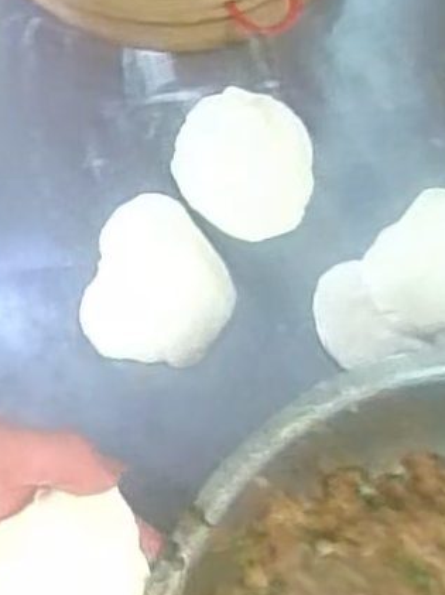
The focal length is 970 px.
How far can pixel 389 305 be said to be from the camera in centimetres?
48.2

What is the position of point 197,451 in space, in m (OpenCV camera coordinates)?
(-0.012, 0.070, 0.452)

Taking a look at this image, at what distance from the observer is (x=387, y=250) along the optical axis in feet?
1.616

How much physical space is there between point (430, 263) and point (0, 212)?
217mm

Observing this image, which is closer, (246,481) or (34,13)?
(246,481)

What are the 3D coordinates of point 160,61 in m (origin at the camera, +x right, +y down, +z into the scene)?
(-0.033, -0.127, 0.513)

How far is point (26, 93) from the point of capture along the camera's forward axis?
1.675ft

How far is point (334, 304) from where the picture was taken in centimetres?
48.3

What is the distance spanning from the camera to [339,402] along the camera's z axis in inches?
15.75

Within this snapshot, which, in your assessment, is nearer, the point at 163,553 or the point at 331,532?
the point at 163,553

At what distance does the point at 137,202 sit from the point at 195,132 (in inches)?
1.95

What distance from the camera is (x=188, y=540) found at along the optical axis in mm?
376

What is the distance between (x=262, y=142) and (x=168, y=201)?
0.191ft

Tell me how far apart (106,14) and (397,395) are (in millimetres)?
242

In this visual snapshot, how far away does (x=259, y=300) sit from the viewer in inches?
19.14

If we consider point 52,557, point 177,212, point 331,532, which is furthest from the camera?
point 177,212

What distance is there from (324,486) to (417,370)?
0.076 metres

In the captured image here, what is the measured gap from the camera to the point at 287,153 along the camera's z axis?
0.504 m

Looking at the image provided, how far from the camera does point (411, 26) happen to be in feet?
1.740

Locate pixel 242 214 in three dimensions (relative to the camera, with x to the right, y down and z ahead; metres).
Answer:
(0.010, -0.043, 0.497)

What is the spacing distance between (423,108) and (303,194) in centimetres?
8.4

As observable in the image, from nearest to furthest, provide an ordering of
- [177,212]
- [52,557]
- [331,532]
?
[52,557], [331,532], [177,212]

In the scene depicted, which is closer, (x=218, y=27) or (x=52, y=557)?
(x=52, y=557)
